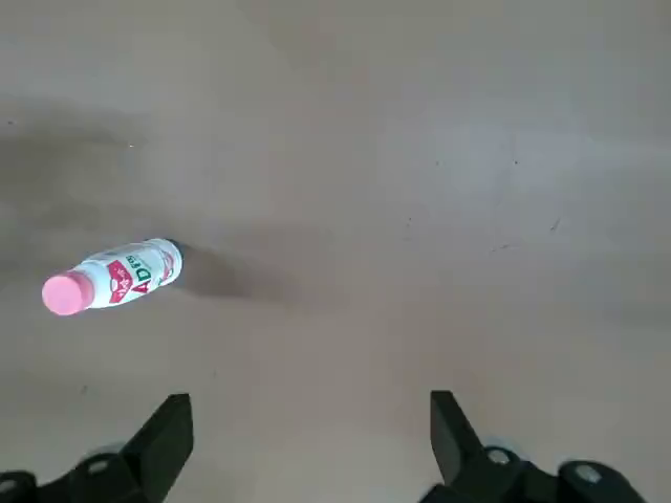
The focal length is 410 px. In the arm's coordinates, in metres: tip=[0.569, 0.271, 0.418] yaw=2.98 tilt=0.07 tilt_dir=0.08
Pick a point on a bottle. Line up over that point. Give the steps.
Bottle: at (113, 277)
Going straight down, the gripper lands at: (352, 253)
Gap right in the image ≈ -0.244 m
Gap up in the image ≈ -0.003 m
Image right, in the arm's axes = (cos(yaw), sin(yaw)) = (cos(2.98), sin(2.98)) = (-0.987, 0.161)
Image up, in the arm's axes = (-sin(yaw), cos(yaw)) = (-0.161, -0.987)
Move = gap right × image right + gap up × image up = -0.244 × (-0.987, 0.161) + (-0.003) × (-0.161, -0.987) = (0.241, -0.036) m
New position = tip + move = (0.569, 0.271) + (0.241, -0.036) = (0.810, 0.235) m
Length of the move = √(0.241² + (-0.036)²) = 0.244 m
Lined up already (within 0.02 m)? 0.244 ≥ 0.02, so no
